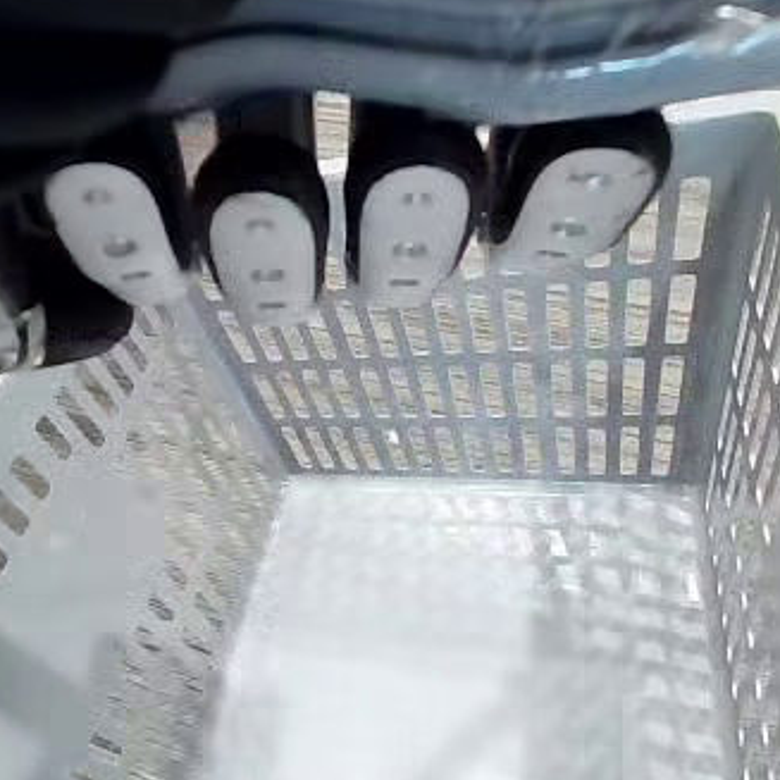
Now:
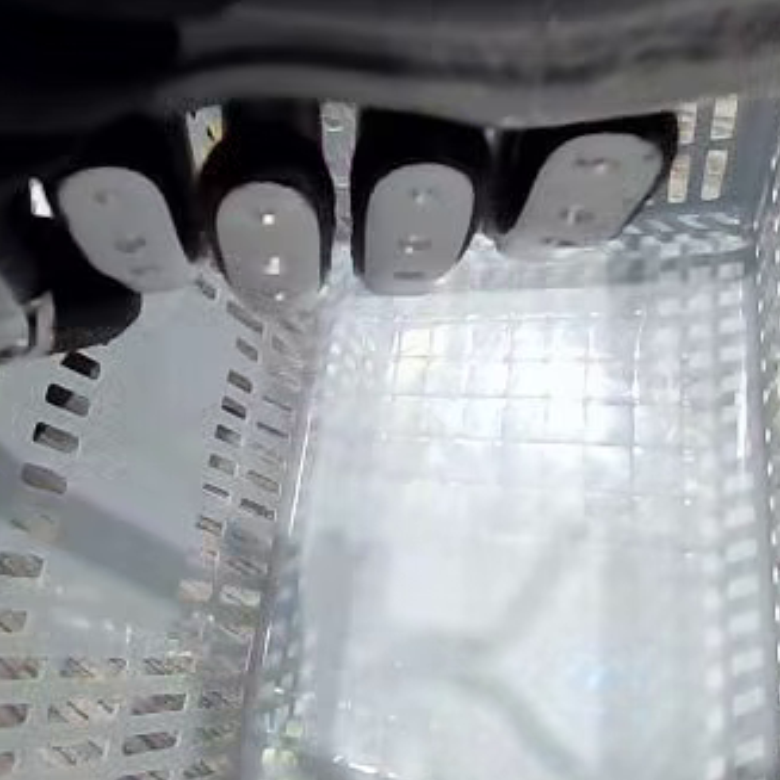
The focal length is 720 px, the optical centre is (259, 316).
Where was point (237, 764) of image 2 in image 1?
out of view
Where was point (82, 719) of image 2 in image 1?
out of view
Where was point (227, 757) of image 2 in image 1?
out of view
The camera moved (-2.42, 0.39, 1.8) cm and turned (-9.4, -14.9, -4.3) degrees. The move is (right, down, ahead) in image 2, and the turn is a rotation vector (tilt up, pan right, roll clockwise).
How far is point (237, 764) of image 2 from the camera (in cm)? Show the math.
Same point in image 1: out of view, so can't triangulate
Depth ~ 32.9 cm
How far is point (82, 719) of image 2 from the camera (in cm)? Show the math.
Same point in image 1: out of view, so can't triangulate
Depth ~ 25.3 cm
